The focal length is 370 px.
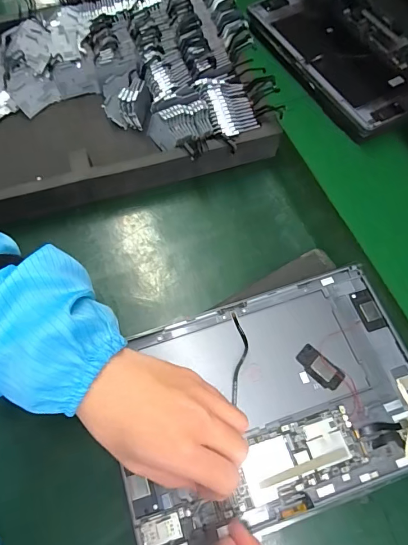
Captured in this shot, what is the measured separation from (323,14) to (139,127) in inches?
12.30

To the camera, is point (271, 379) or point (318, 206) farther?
point (318, 206)

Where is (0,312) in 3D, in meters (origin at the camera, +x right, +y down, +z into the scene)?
(-0.134, 0.026, 0.242)

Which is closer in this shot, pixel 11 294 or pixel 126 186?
pixel 11 294

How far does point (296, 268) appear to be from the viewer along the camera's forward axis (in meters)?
0.365

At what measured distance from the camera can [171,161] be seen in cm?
38.5

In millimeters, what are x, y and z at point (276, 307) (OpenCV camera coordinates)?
(66, 32, 346)

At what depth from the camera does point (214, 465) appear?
9.38 inches

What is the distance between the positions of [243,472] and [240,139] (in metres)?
0.309

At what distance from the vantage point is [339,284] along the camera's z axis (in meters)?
0.357

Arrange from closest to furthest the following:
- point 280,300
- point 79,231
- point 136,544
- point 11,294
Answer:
point 11,294 → point 136,544 → point 280,300 → point 79,231

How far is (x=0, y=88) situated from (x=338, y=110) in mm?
401

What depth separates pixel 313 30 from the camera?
50.6 centimetres

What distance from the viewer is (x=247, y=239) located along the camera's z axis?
39.2cm

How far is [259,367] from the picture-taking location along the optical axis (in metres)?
0.330

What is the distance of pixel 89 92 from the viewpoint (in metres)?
0.447

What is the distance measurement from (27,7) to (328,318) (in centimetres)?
53.7

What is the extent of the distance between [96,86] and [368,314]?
15.62 inches

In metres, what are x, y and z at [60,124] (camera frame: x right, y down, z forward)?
(-0.170, -0.175, 0.431)

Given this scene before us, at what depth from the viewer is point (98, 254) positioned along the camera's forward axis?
38.3 cm

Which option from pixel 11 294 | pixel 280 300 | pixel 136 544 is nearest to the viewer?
pixel 11 294

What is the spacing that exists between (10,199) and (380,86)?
0.462 metres

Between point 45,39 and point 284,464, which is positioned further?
point 45,39
